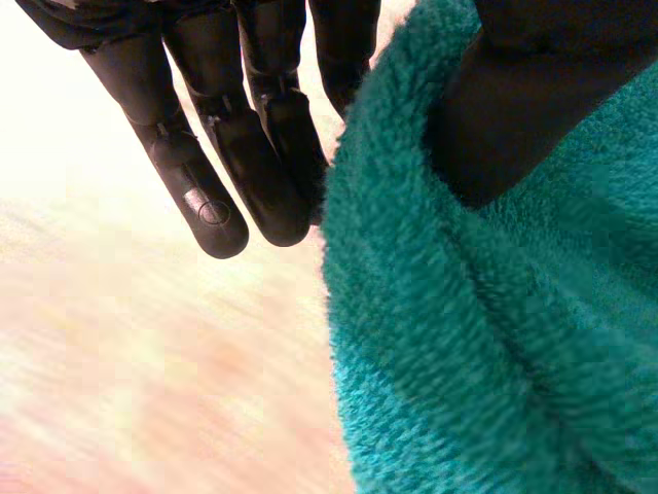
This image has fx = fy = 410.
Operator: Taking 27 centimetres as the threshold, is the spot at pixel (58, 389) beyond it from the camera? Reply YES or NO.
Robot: YES.
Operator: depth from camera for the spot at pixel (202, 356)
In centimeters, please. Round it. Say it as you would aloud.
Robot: Fifty-two centimetres.
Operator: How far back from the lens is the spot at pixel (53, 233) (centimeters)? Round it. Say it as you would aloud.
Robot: Fifty-five centimetres.
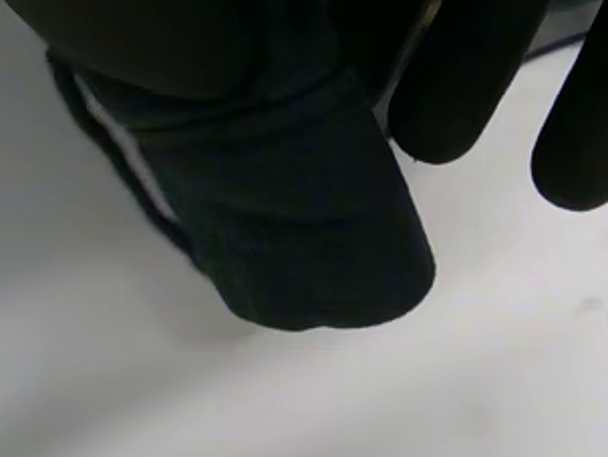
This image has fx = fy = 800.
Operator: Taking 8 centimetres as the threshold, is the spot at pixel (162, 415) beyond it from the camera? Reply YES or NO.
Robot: YES.
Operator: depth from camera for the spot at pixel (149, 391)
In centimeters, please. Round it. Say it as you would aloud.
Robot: Nineteen centimetres.
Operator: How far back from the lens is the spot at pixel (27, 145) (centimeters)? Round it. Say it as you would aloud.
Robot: Nineteen centimetres.
